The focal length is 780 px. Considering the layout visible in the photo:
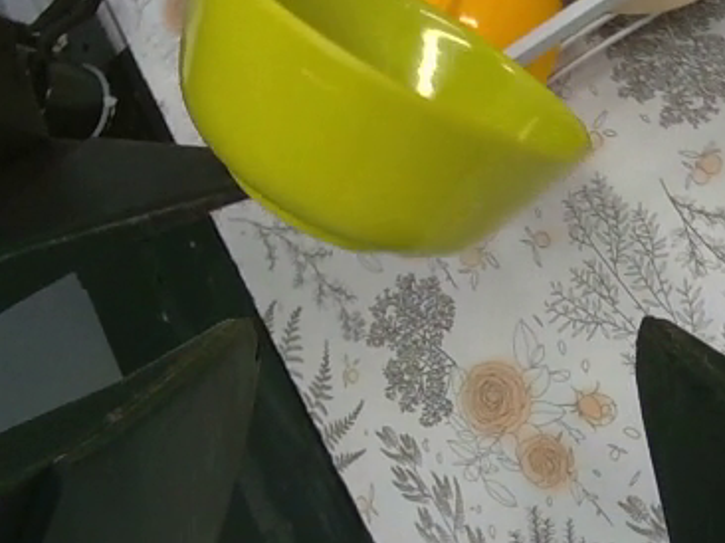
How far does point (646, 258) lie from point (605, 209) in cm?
3.3

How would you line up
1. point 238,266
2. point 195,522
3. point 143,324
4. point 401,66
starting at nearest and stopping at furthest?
1. point 195,522
2. point 401,66
3. point 238,266
4. point 143,324

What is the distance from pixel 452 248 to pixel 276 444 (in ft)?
1.096

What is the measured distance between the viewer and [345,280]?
1.546ft

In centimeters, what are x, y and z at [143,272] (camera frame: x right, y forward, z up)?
(-15.2, 56.6, 0.0)

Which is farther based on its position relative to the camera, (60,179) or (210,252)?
(210,252)

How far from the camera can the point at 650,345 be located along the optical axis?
136 mm

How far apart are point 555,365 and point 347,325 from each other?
131mm

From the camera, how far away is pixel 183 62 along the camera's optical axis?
0.581ft

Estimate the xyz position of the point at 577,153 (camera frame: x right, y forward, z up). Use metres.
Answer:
(0.051, 0.180, 0.028)

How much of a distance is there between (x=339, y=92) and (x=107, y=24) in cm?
52.3

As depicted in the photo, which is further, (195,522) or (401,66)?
(401,66)

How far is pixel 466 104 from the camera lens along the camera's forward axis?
0.744 feet

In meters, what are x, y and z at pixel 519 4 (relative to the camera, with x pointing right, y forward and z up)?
(0.070, 0.338, 0.119)

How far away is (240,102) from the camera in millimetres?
161

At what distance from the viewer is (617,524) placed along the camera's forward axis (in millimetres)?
374

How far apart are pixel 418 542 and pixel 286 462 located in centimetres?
9.9

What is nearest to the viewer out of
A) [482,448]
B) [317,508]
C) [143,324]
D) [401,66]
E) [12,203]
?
[12,203]

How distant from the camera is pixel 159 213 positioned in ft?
0.647

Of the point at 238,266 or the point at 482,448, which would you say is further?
the point at 238,266

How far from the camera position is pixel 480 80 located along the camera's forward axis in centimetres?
22.5

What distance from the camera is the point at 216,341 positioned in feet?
0.429

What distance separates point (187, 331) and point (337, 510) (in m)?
0.160
